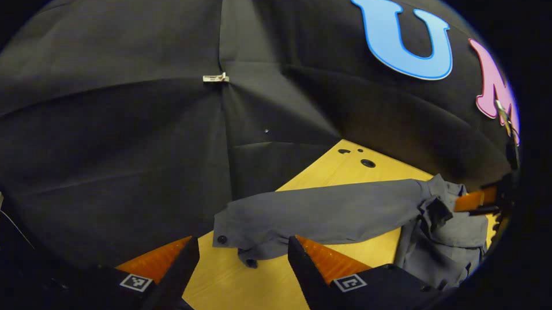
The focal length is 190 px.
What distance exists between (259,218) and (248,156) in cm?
42.5

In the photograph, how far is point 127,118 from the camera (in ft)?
1.215

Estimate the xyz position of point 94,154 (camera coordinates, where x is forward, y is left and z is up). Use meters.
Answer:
(0.316, 0.479, 0.006)

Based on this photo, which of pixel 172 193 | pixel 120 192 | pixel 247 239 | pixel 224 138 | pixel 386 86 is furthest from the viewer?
pixel 224 138

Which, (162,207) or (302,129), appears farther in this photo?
(302,129)

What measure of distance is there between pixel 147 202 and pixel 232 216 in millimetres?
399

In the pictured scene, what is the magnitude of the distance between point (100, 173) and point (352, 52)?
865 millimetres

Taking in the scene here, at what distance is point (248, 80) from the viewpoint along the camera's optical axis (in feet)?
2.009

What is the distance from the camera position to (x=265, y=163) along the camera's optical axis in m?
0.730

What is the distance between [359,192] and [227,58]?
2.062ft

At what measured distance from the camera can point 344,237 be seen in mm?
285

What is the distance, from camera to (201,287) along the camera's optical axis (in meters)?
0.174

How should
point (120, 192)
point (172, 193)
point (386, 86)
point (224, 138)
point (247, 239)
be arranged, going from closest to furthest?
1. point (247, 239)
2. point (120, 192)
3. point (386, 86)
4. point (172, 193)
5. point (224, 138)

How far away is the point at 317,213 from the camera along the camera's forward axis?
1.099ft

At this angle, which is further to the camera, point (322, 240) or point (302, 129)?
point (302, 129)

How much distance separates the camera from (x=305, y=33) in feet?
1.667

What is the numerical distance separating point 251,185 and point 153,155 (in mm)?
404

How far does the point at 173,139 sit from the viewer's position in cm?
51.0

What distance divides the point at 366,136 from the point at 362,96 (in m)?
0.173

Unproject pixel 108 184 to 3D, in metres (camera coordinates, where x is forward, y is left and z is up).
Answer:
(0.367, 0.480, -0.097)

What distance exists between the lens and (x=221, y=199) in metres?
0.702

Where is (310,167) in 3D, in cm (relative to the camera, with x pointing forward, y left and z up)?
(54.4, -10.2, -4.1)
